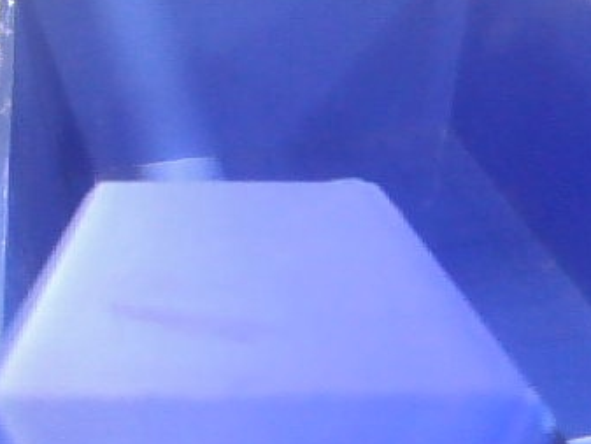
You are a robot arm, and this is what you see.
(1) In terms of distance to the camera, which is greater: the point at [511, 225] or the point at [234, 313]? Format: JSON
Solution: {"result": "point at [511, 225]"}
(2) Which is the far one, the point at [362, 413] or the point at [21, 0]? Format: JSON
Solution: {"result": "point at [21, 0]"}
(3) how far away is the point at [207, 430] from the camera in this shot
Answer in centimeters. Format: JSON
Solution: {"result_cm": 6.6}
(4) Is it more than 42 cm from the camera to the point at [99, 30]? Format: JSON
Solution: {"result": true}
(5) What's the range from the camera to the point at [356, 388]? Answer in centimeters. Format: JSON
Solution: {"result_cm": 7.1}
